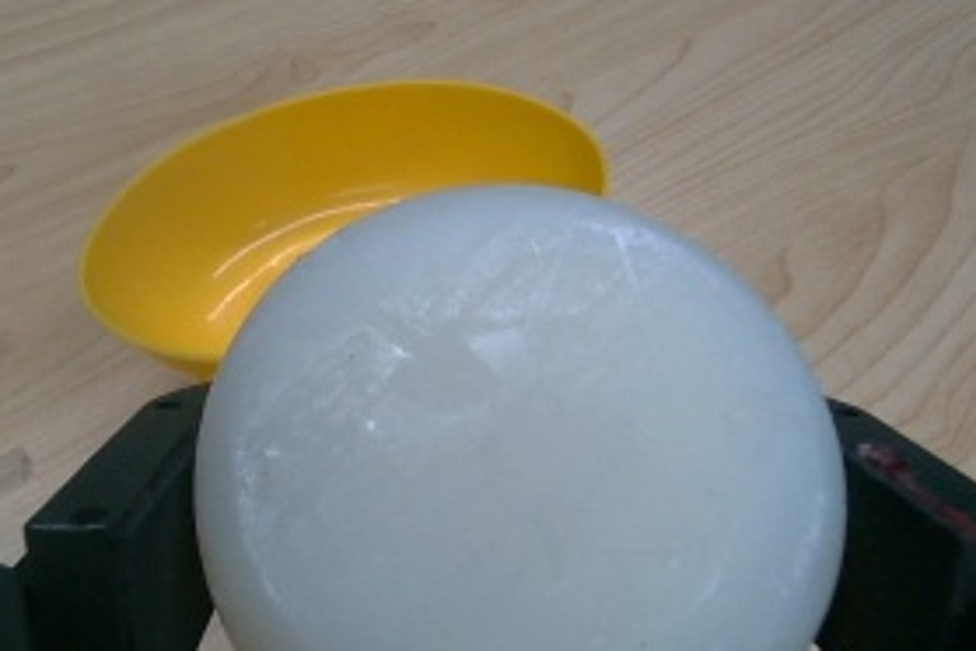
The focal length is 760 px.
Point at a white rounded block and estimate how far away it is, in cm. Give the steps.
Position in the image: (519, 467)
Edge pixels: (197, 495), (841, 495)
Span in the image = 841 - 197 = 644 px
Physical span ≈ 6.2 cm
Distance from the camera = focal length * physical span / span in the image = 760 * 6.2 / 644 = 7.3 cm
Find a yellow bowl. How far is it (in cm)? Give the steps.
Position in the image: (323, 155)
Edge pixels: (92, 306), (530, 101)
Span in the image = sqrt((530 - 92)^2 + (306 - 101)^2) = 484 px
Physical span ≈ 11.9 cm
Distance from the camera = focal length * physical span / span in the image = 760 * 11.9 / 484 = 18.7 cm
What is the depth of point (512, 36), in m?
0.296
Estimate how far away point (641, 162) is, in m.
0.269
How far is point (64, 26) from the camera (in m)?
0.277
